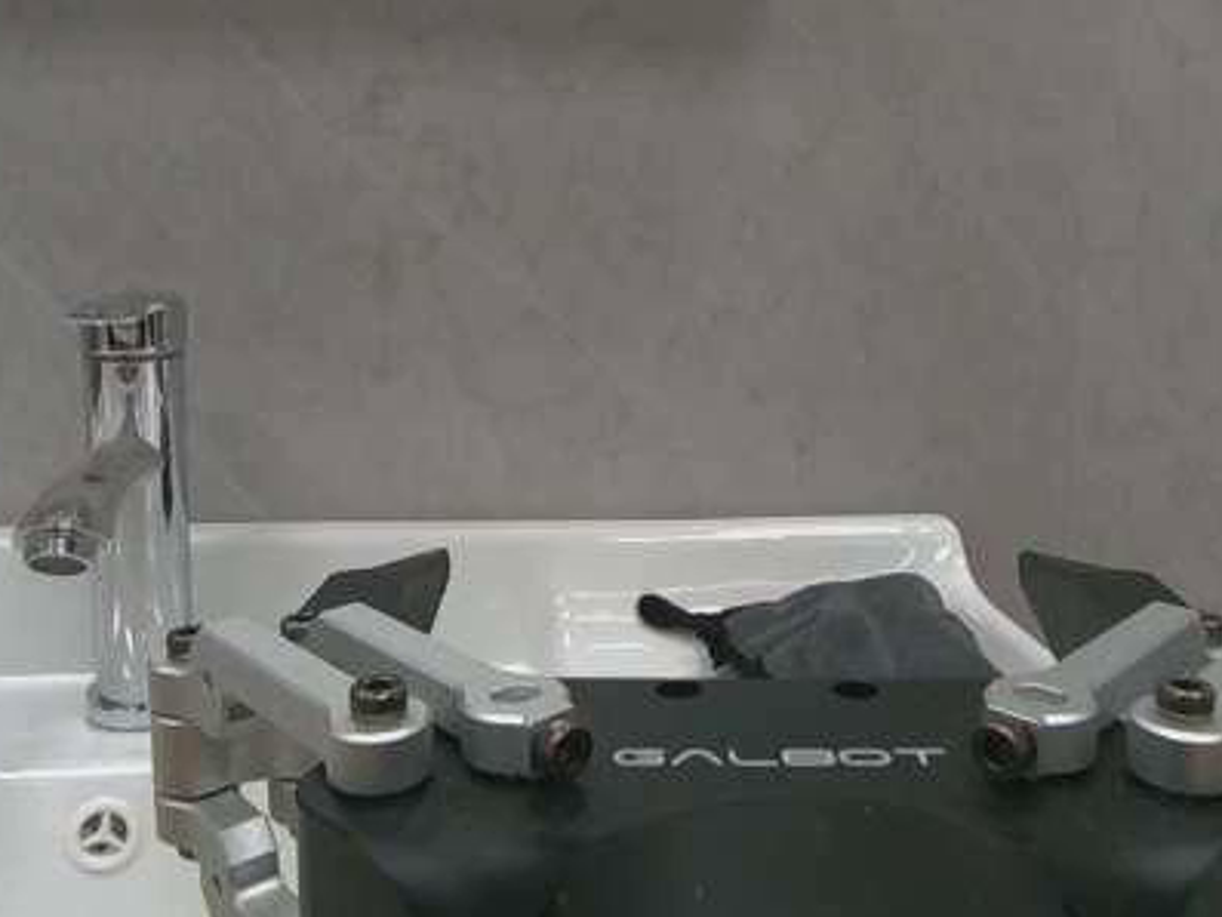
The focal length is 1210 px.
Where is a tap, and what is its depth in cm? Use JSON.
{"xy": [109, 521], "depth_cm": 42.7}
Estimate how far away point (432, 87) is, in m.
0.58
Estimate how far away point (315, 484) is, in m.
0.59
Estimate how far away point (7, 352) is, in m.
0.58
